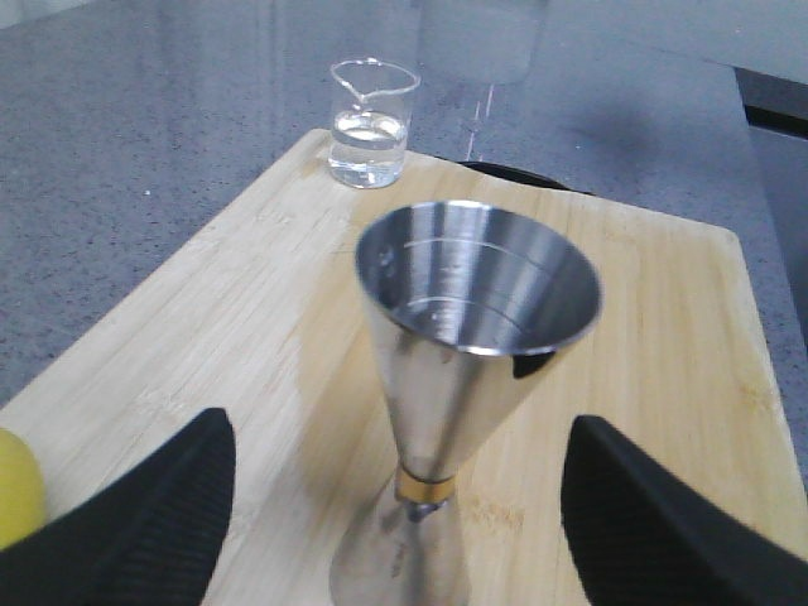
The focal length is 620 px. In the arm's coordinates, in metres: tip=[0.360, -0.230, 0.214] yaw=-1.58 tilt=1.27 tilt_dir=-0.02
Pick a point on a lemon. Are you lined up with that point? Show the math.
Lemon: at (20, 476)
Spot straight below the gripper: (402, 454)
Offset right in the picture ≈ -0.087 m
Offset up in the picture ≈ 0.017 m (measured in the arm's xy plane; from this camera angle, the point appears below the landing spot)
Picture right, in the arm's axes = (cos(yaw), sin(yaw)) = (cos(-1.58), sin(-1.58)) = (-0.009, -1.000)
Picture up, in the arm's axes = (-sin(yaw), cos(yaw)) = (1.000, -0.009)
Move = offset right × picture right + offset up × picture up = -0.087 × (-0.009, -1.000) + 0.017 × (1.000, -0.009) = (0.018, 0.087) m
Goal = tip + move = (0.360, -0.230) + (0.018, 0.087) = (0.378, -0.143) m
Length of the move = √(0.018² + 0.087²) = 0.089 m
Lined up (within 0.02 m)? 0.089 ≥ 0.02, so no
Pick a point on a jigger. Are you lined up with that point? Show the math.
Jigger: at (477, 293)
Spot straight below the gripper: (402, 454)
Offset right in the picture ≈ 0.017 m
Offset up in the picture ≈ 0.037 m
Picture right, in the arm's axes = (cos(yaw), sin(yaw)) = (cos(-1.58), sin(-1.58)) = (-0.009, -1.000)
Picture up, in the arm's axes = (-sin(yaw), cos(yaw)) = (1.000, -0.009)
Move = offset right × picture right + offset up × picture up = 0.017 × (-0.009, -1.000) + 0.037 × (1.000, -0.009) = (0.037, -0.017) m
Goal = tip + move = (0.360, -0.230) + (0.037, -0.017) = (0.397, -0.247) m
Length of the move = √(0.037² + (-0.017)²) = 0.041 m
Lined up (within 0.02 m)? 0.041 ≥ 0.02, so no
